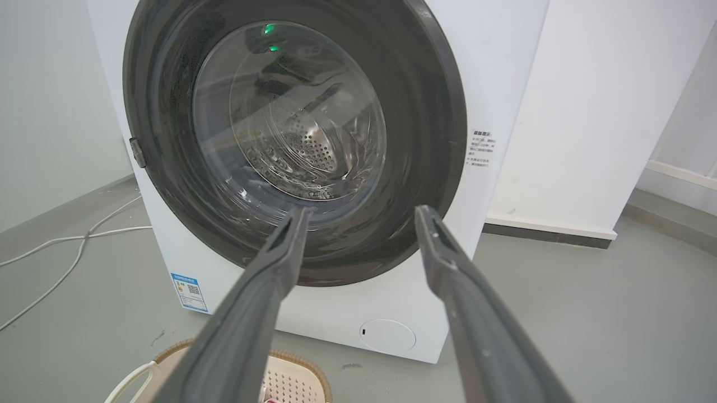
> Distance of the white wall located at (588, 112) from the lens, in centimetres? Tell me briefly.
About 80.8 cm.
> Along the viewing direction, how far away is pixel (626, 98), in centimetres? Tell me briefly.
About 76.9 cm.
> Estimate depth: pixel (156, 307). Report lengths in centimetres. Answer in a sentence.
The camera is 70.9 cm from pixel (156, 307).
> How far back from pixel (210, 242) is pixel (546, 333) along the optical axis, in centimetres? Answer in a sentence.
Pixel (546, 333) is farther by 19.6 cm.
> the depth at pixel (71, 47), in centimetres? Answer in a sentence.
The depth is 90.5 cm.
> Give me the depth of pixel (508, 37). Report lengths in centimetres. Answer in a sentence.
I'd estimate 29.9 cm.
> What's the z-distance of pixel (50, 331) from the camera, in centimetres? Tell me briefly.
62.2 cm or so.
